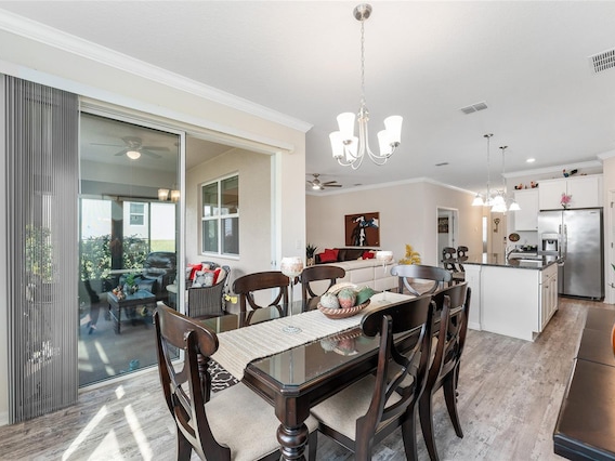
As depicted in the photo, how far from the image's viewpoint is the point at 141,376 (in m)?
2.42

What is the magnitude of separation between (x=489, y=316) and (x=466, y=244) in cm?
592

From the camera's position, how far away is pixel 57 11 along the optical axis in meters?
1.76

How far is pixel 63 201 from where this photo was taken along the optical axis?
1952mm

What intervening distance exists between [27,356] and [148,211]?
4.19 feet

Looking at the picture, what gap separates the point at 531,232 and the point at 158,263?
7.55 m

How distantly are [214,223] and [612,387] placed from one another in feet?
17.1

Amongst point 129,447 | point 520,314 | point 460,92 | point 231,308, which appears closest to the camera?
point 129,447

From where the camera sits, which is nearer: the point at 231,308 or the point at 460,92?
the point at 460,92

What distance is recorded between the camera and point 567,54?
2184mm

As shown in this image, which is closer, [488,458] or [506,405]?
[488,458]

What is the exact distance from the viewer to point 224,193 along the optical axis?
4.96m

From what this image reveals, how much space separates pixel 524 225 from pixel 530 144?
2532 mm

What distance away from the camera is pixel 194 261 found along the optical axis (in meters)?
5.64

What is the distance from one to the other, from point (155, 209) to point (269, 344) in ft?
6.01

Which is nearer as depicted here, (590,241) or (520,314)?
(520,314)

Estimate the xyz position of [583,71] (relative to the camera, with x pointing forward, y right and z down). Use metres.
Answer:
(2.43, 2.39, -1.38)

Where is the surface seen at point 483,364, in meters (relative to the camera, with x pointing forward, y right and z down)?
(2.75, 1.73, 1.32)

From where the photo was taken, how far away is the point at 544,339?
10.9 feet

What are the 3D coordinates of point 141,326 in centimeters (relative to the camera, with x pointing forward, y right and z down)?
(252, -152, 88)

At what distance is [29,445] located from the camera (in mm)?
1634

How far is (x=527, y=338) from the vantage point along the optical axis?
3.31 m

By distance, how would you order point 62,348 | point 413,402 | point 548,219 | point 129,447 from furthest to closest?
point 548,219 → point 62,348 → point 129,447 → point 413,402
